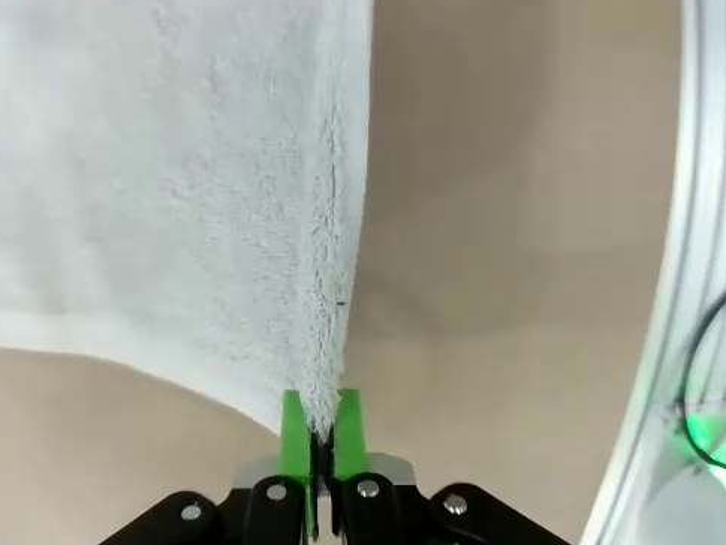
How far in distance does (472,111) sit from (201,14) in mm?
103

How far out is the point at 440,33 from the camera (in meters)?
0.179

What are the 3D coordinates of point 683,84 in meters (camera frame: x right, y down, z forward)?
(0.131, -0.075, 0.184)

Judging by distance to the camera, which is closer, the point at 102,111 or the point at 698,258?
the point at 102,111

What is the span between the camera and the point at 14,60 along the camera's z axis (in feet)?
0.556

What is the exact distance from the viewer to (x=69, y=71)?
0.568ft

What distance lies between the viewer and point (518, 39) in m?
0.180

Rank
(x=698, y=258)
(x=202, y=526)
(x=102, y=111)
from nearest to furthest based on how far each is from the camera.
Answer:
(x=202, y=526), (x=102, y=111), (x=698, y=258)

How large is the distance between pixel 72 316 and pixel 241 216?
9.2 cm

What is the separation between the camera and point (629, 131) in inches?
7.52

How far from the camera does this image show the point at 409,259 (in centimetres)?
20.9

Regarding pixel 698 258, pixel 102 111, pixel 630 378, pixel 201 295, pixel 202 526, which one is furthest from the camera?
pixel 698 258

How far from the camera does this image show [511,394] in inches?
9.14

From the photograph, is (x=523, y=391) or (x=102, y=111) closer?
(x=102, y=111)

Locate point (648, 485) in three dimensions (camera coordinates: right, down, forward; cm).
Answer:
(26.7, 19.4, 42.7)

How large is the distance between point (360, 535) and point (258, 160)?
136 mm

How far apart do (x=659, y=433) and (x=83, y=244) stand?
455 mm

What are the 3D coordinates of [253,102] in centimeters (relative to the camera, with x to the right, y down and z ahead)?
(-3.8, -6.0, 18.1)

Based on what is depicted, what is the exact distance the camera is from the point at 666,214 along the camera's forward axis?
0.203m

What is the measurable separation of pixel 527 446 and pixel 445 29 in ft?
0.614

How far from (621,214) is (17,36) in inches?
9.84

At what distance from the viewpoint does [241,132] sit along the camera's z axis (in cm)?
18.5

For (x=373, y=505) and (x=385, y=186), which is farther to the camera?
(x=385, y=186)
